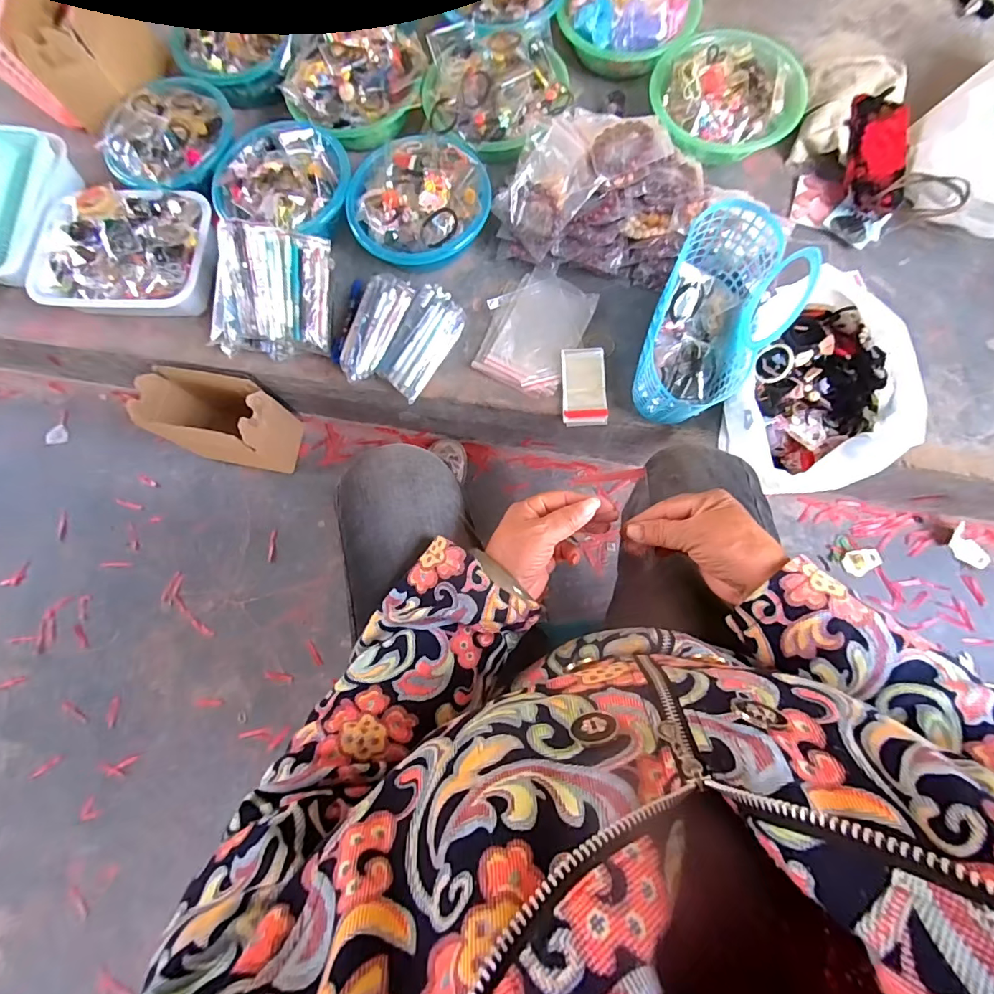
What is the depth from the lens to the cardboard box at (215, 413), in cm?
85.6
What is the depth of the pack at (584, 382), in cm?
72.3
